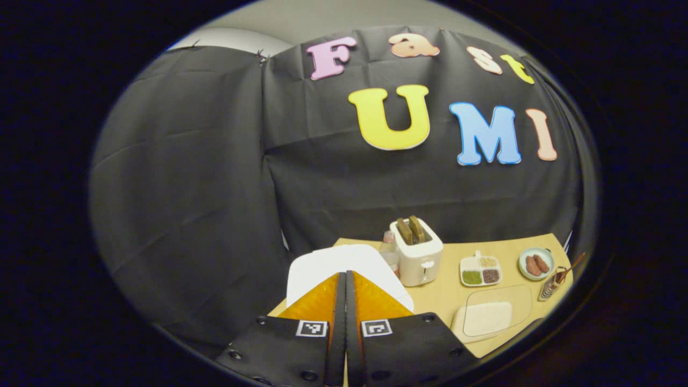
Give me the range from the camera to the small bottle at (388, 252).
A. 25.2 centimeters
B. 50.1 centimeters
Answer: B.
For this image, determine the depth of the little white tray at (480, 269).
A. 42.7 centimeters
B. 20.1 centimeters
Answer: A.
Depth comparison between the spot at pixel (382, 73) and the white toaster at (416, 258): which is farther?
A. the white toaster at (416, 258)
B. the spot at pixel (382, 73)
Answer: B.
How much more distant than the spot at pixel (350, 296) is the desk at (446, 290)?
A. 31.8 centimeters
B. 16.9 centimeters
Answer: A.
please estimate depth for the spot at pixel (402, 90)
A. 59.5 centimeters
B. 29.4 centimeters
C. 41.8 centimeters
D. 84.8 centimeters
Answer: A.
